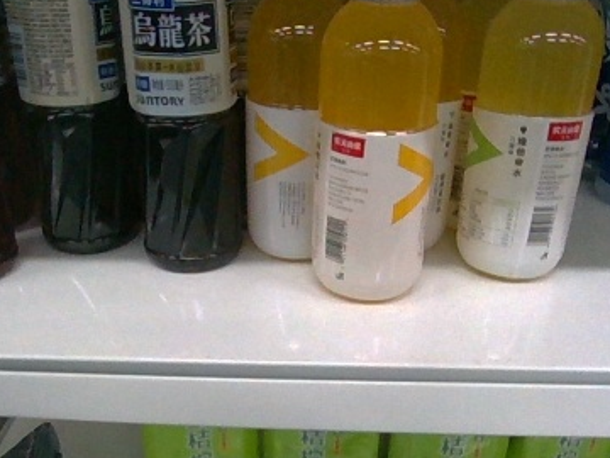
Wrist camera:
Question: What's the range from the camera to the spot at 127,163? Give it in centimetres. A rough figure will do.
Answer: 44 cm.

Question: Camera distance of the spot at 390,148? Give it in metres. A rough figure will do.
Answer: 0.35 m.

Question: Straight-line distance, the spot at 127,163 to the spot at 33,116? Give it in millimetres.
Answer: 64 mm.

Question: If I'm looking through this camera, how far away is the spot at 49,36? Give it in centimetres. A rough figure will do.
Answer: 39 cm.

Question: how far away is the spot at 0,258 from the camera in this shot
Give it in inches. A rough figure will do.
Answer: 16 in.

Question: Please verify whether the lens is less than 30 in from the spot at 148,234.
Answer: Yes.

